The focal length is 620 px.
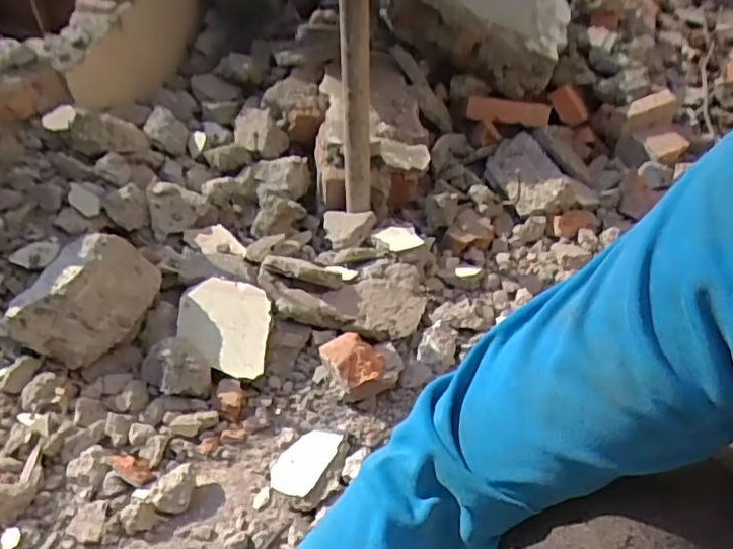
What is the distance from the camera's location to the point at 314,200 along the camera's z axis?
3.845ft

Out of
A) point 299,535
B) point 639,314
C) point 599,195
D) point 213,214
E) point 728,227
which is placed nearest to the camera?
point 728,227

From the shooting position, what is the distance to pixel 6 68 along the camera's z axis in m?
1.130

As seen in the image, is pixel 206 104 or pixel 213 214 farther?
pixel 206 104

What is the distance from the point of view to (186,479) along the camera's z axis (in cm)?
73.4

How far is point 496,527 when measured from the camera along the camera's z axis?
29.3 cm

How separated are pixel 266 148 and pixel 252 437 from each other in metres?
0.614

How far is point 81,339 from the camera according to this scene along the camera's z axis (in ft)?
2.746

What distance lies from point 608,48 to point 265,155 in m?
1.021

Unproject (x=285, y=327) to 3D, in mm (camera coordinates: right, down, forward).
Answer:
(-120, 79, 916)

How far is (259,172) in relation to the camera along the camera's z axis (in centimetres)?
117.1

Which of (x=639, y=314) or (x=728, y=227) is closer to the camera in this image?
(x=728, y=227)

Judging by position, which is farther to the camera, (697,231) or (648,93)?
(648,93)

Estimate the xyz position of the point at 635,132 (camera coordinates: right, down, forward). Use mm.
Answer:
(592, -314, 1337)

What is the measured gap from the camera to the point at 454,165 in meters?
1.285

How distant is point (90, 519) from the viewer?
2.366ft

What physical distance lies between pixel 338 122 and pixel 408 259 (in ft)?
1.251

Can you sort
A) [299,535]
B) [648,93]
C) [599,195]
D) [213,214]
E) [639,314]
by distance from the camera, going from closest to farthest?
[639,314] → [299,535] → [213,214] → [599,195] → [648,93]

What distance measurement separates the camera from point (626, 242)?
0.908 feet

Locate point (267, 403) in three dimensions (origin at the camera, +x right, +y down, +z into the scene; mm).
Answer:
(-135, 176, 842)

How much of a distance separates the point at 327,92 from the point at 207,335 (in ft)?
2.057

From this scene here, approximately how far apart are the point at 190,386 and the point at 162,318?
0.135m

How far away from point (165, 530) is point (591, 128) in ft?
3.934
